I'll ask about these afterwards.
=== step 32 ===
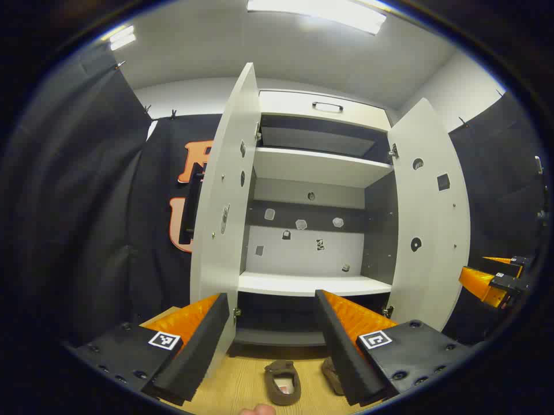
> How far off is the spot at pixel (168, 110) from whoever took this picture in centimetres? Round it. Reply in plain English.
Its depth is about 111cm.
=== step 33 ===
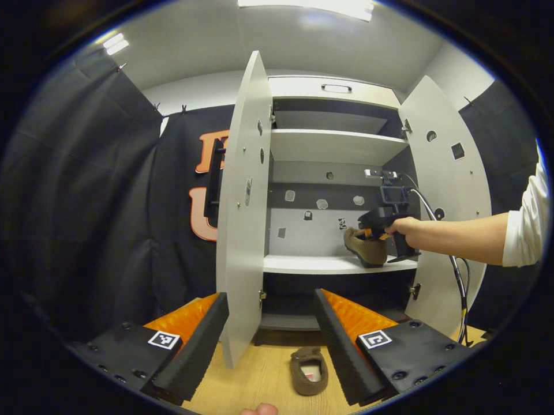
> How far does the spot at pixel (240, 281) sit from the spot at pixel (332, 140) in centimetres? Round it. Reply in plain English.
approx 56cm
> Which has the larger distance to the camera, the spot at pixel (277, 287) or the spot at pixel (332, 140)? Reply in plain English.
That would be the spot at pixel (277, 287).
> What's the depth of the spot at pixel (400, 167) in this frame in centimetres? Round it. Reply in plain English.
Its depth is about 58cm.
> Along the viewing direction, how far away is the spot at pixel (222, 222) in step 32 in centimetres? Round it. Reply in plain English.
I'd say 31cm.
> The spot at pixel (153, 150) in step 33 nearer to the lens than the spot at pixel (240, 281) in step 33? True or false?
False.
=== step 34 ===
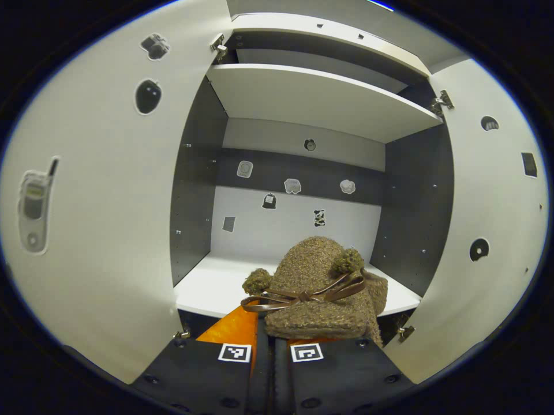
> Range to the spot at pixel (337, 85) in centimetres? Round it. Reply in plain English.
Around 27cm.
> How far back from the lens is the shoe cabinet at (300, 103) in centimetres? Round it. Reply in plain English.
It's roughly 37cm from the lens.
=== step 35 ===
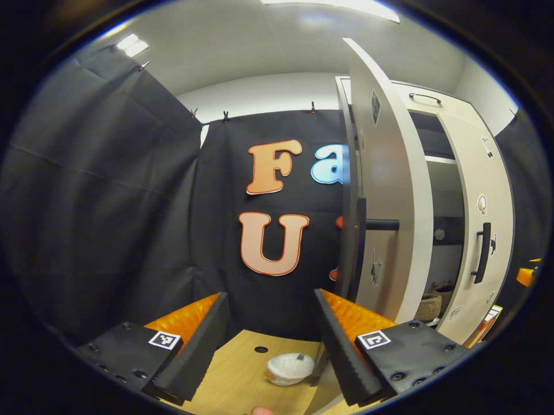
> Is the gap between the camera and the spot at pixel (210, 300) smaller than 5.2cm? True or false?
False.
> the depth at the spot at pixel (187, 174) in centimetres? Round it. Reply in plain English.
Depth: 89cm.
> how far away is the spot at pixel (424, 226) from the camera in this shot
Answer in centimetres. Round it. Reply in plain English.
Estimated at 9cm.
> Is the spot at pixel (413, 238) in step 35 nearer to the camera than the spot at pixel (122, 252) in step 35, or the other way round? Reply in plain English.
The closer one is the spot at pixel (413, 238) in step 35.
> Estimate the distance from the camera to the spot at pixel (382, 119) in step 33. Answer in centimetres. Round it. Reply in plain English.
61cm.
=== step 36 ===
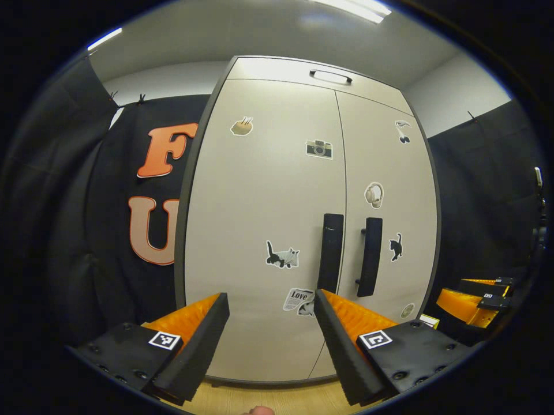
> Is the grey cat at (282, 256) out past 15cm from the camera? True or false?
True.
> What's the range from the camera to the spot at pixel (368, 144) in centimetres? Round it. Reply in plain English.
Approximately 33cm.
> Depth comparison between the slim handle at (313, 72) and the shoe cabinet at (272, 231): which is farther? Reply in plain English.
Probably the slim handle.
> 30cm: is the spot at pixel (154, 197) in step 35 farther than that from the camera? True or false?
True.
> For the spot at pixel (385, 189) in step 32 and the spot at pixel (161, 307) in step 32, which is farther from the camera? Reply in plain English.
The spot at pixel (161, 307) in step 32 is farther.
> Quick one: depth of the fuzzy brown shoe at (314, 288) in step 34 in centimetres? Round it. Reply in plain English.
12cm or so.
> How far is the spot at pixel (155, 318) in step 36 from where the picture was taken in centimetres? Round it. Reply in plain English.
Close to 63cm.
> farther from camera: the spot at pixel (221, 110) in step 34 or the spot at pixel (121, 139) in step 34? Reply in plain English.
The spot at pixel (221, 110) in step 34 is further away.
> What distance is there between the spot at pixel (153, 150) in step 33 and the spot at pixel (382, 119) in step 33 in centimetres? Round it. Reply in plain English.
Straight line: 128cm.
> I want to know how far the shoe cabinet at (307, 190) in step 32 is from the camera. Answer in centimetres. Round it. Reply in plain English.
Looks like 82cm.
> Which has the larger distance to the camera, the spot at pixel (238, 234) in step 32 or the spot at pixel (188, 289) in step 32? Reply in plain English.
The more distant is the spot at pixel (188, 289) in step 32.
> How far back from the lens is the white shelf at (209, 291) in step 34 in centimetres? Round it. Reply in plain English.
Depth: 29cm.
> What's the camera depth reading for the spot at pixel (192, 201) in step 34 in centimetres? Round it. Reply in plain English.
That's 34cm.
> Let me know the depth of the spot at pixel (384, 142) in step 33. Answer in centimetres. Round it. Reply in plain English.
53cm or so.
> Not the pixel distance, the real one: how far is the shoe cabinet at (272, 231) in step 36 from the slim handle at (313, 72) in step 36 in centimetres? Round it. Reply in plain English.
About 46cm.
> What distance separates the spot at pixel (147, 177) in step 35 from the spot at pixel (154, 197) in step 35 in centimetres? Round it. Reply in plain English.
Just about 11cm.
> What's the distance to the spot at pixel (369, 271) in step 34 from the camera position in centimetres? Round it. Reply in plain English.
48cm or so.
